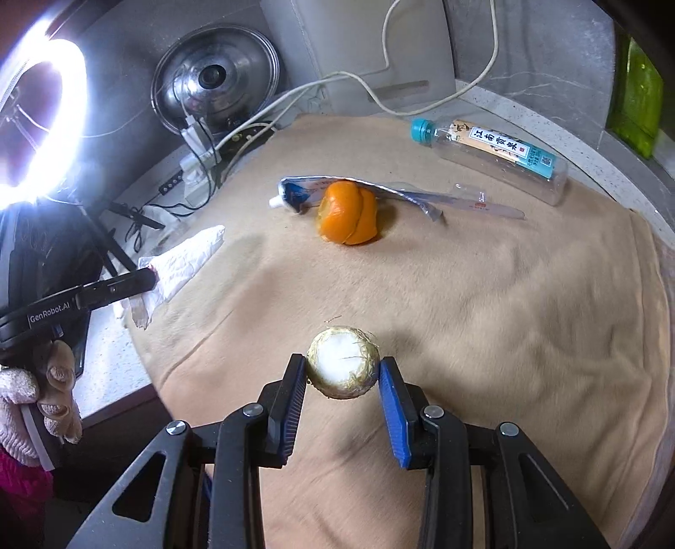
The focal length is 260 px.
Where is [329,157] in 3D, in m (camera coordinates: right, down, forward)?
(-0.013, -0.177, 0.307)

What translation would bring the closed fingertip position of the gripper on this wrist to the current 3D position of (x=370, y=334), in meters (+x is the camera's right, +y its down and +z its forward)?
(0.020, -0.008, 0.047)

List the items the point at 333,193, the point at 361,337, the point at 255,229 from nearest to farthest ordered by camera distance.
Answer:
the point at 361,337
the point at 333,193
the point at 255,229

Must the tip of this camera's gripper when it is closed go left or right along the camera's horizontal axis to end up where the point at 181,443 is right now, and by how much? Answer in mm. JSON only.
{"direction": "left", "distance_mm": 47}

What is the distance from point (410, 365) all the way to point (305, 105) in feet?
1.56

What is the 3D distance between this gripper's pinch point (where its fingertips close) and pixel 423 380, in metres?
0.06

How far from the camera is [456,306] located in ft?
0.56

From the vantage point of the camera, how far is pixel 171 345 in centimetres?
21.1

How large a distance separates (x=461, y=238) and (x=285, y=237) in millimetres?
164

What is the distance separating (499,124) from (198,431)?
52.2 cm

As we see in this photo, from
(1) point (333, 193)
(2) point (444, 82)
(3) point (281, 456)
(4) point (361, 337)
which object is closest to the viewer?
(3) point (281, 456)

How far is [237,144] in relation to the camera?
424mm

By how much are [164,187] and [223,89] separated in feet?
0.82

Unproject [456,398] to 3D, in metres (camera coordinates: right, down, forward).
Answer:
(0.069, 0.062, 0.134)

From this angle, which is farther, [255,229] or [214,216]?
[214,216]

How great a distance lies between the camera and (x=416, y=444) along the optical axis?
2.55 inches

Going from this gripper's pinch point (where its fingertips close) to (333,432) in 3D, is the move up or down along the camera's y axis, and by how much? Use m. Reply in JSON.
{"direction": "down", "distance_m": 0.048}

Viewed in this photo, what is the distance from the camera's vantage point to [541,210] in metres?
0.20

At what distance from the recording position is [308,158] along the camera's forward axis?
31.7 centimetres

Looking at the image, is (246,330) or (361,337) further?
(246,330)

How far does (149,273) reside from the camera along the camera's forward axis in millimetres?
162

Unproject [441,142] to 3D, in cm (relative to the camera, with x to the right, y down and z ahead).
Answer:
(11.4, -16.9, 24.1)

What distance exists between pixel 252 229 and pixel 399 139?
226 millimetres

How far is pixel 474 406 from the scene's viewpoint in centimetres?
12.7

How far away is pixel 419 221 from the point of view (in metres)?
0.22

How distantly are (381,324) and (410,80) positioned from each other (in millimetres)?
461

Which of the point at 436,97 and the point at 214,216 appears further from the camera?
the point at 436,97
